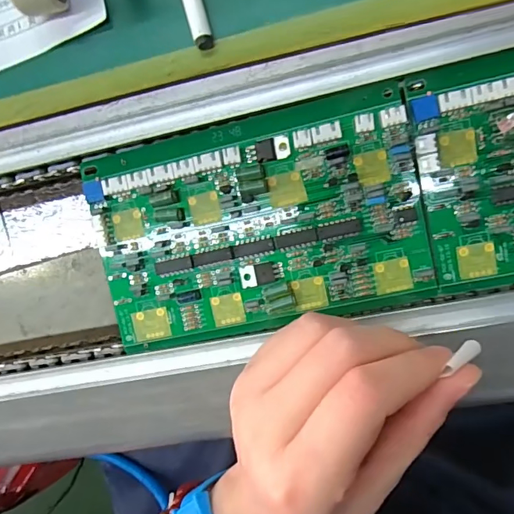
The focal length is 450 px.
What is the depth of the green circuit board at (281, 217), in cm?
21.0
